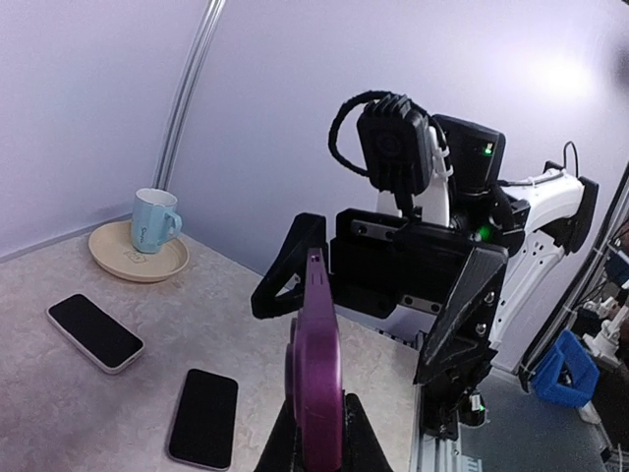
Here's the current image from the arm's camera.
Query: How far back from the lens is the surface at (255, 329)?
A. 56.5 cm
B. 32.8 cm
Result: A. 56.5 cm
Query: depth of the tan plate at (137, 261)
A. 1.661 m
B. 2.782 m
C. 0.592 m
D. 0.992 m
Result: C. 0.592 m
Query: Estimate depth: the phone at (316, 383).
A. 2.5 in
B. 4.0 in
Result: A. 2.5 in
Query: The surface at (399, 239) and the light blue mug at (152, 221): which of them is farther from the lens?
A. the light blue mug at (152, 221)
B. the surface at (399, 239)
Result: A. the light blue mug at (152, 221)
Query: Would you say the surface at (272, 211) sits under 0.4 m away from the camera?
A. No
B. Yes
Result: A. No
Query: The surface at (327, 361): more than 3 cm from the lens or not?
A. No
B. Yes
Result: B. Yes
